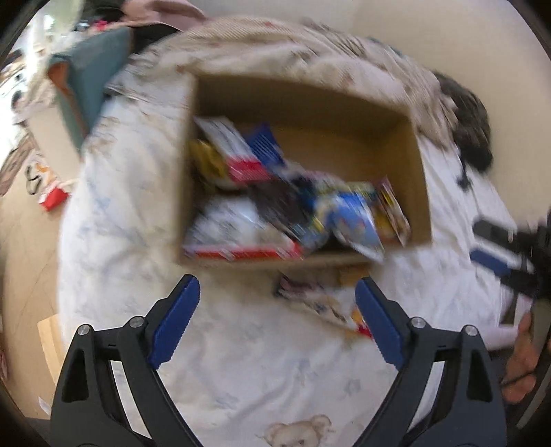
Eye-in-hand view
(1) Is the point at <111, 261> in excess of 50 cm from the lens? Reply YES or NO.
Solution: NO.
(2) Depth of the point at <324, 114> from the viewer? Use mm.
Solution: Approx. 250 mm.
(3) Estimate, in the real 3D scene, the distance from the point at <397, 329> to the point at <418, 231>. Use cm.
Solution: Approx. 22.3 cm.
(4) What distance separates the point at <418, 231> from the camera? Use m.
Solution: Approx. 0.233 m.
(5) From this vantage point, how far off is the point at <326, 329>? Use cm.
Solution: Approx. 21.3 cm.
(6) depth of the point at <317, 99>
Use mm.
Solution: Approx. 218 mm.
